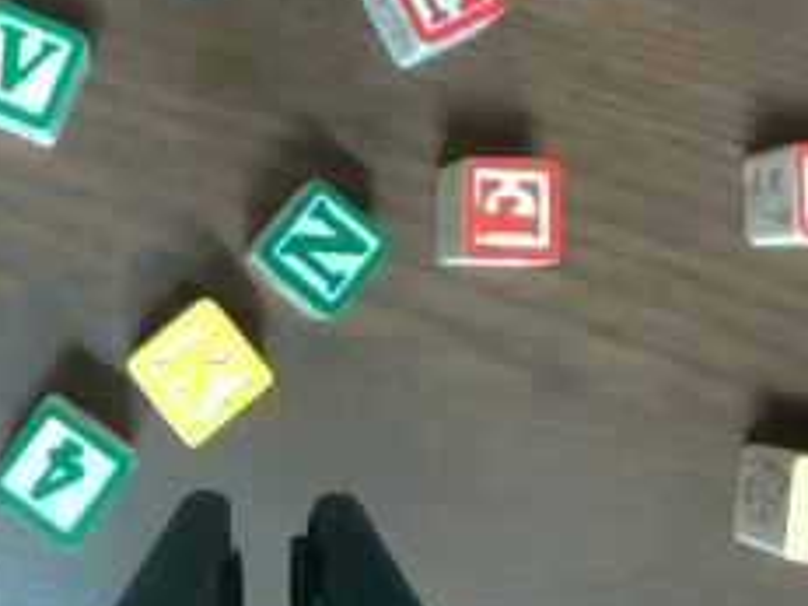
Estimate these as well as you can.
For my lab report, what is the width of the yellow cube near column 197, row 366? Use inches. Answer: Approximately 1.2 in
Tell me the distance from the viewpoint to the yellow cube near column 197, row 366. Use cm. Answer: Approximately 31.5 cm
